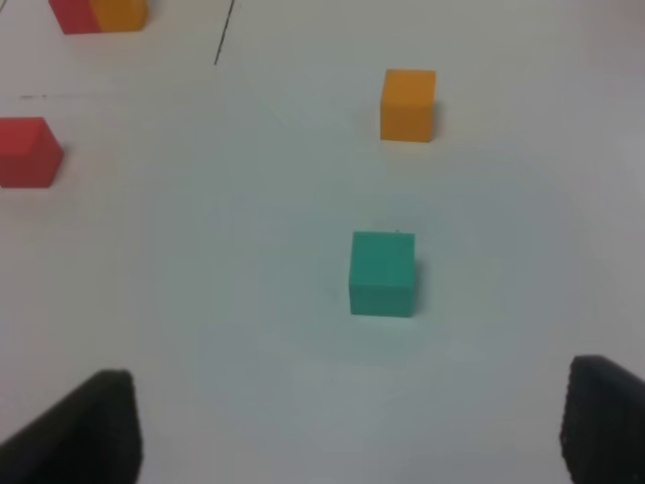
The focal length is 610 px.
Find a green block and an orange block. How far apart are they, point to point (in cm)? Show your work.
Green block: pixel (382, 273), depth: about 38.8 cm
Orange block: pixel (408, 104), depth: about 47.6 cm
Difference in the image plane: about 13.0 cm
Depth difference = 47.6 - 38.8 = 8.8 cm
Total distance = sqrt(difference in the image plane^2 + depth difference^2) = sqrt(13.0^2 + 8.8^2) = 15.7 cm
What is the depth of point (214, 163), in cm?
50.8
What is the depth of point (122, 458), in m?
0.108
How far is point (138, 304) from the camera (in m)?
0.430
